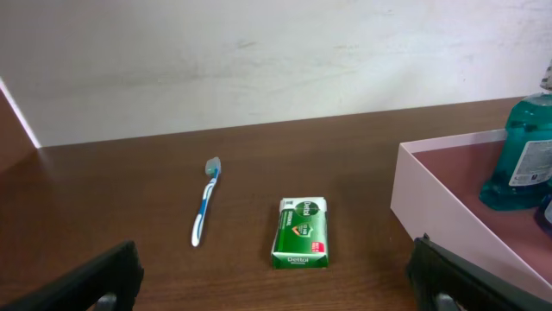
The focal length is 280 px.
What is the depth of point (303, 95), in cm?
60.4
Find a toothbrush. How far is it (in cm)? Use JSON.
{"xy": [213, 168], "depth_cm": 45.9}
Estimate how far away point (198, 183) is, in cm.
44.9
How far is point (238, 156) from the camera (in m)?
0.513
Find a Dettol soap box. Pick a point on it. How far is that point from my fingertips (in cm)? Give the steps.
Where the fingertips would meet: pixel (273, 255), depth ≈ 9.5 cm
Dettol soap box: pixel (299, 249), depth ≈ 27.9 cm
Forward = object depth − fingertip depth = 27.9 − 9.5 = 18.4 cm
Right of the fingertips ≈ 2.4 cm
Down from the fingertips ≈ 5.9 cm
Distance = √(forward² + right² + down²) = √(18.4² + 2.4² + 5.9²) = 19.5 cm
